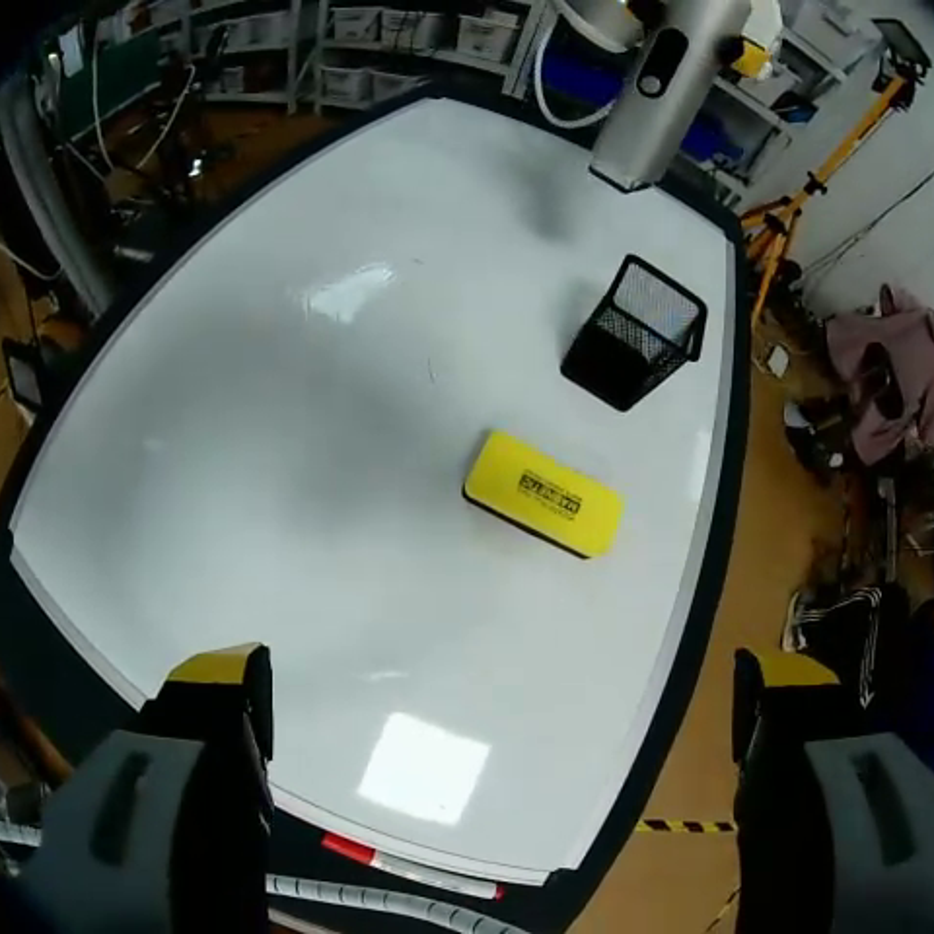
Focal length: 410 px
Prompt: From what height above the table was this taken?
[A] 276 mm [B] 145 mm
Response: [A] 276 mm

